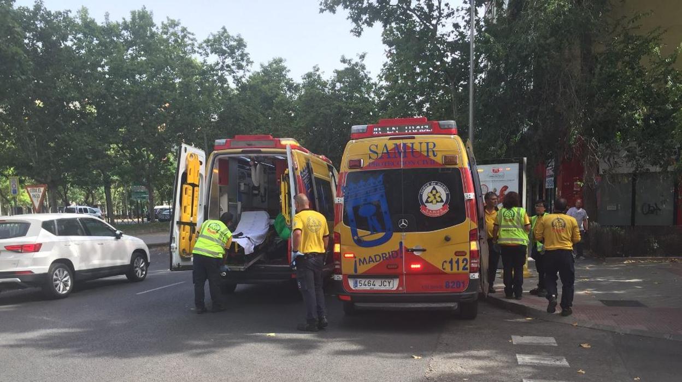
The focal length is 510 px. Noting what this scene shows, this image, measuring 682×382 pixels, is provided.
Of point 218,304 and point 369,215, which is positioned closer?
point 369,215

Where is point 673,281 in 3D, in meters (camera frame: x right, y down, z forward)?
(6.62, 1.79, 10.22)

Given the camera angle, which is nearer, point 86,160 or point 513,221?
point 513,221

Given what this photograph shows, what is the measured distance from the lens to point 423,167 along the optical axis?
6508 millimetres

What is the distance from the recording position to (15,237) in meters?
8.86

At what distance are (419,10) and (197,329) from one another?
47.5 ft

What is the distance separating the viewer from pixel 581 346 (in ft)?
19.4

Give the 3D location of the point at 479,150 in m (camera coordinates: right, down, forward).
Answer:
(4.74, -1.39, 17.55)

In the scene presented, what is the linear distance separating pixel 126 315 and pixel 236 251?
1.89 m

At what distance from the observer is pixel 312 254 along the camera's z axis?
6598 mm

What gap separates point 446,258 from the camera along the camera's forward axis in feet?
20.8

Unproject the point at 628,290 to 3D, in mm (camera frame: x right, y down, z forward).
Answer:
(5228, 1806, 9344)

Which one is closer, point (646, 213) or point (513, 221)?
point (513, 221)

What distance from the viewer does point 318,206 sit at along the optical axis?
905 cm

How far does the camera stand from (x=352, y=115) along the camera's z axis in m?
31.4

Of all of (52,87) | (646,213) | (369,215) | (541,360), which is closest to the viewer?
(541,360)

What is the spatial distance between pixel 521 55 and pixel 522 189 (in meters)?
5.09

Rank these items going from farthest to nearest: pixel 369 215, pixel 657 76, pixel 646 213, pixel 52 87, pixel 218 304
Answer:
pixel 52 87 > pixel 646 213 > pixel 657 76 > pixel 218 304 > pixel 369 215

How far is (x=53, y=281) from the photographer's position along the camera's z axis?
355 inches

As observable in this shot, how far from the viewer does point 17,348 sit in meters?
5.85

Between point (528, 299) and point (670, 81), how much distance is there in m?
8.88

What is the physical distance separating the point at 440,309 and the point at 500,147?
9996 mm

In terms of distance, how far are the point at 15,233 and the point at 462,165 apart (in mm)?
7681
